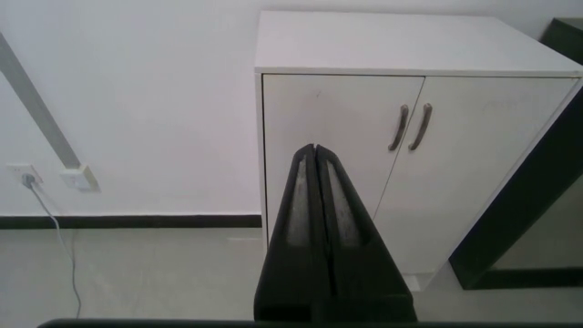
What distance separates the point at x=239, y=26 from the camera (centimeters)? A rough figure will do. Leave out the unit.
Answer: 60
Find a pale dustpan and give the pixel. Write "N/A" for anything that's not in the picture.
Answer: N/A
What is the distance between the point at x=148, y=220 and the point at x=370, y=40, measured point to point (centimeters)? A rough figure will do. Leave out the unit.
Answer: 90
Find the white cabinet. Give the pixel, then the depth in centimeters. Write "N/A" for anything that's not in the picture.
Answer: x=400, y=55, 43 centimetres
